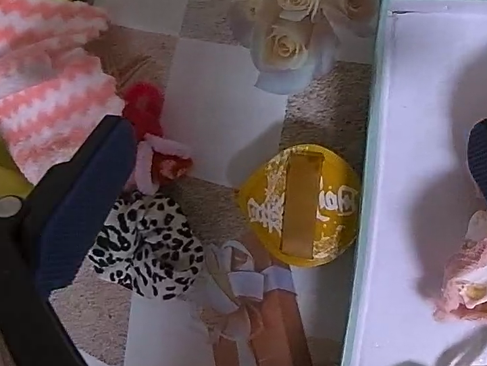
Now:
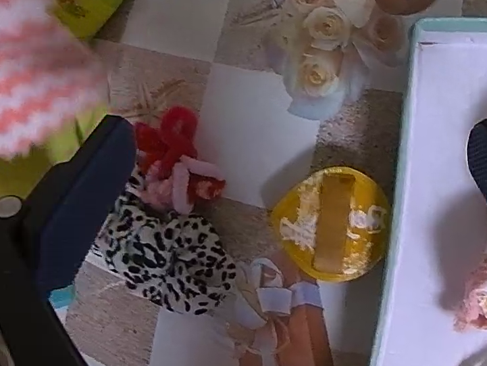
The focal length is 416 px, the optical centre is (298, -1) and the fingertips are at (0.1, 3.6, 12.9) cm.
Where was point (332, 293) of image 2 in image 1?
[304, 278]
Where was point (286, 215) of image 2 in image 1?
[253, 195]
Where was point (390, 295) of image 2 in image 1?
[364, 283]
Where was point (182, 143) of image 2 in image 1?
[147, 121]
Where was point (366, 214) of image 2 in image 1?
[336, 195]
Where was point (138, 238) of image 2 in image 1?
[104, 220]
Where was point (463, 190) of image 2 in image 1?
[441, 171]
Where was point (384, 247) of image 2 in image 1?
[355, 230]
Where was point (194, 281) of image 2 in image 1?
[160, 264]
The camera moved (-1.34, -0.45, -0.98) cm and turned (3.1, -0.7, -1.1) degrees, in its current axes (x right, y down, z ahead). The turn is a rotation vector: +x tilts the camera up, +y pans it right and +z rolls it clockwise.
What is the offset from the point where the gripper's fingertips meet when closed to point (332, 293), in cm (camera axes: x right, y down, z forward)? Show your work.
Match in image 1: (304, 278)
Lens distortion: too large to triangulate
Estimated depth ≈ 15.8 cm
Right of the camera ≈ 1.6 cm
Down from the camera ≈ 13.7 cm
Offset = (right, down, depth) - fingertips = (1.6, 13.7, 15.8) - (0.1, 3.6, 12.9) = (1.5, 10.1, 2.9) cm
Between the fingers? no
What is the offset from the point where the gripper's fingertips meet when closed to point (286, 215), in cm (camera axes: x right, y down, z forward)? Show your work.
Match in image 1: (253, 195)
Lens distortion: too large to triangulate
Estimated depth ≈ 16.3 cm
Right of the camera ≈ -0.5 cm
Down from the camera ≈ 9.4 cm
Offset = (right, down, depth) - fingertips = (-0.5, 9.4, 16.3) - (0.1, 3.6, 12.9) = (-0.6, 5.8, 3.4) cm
Between the fingers? no
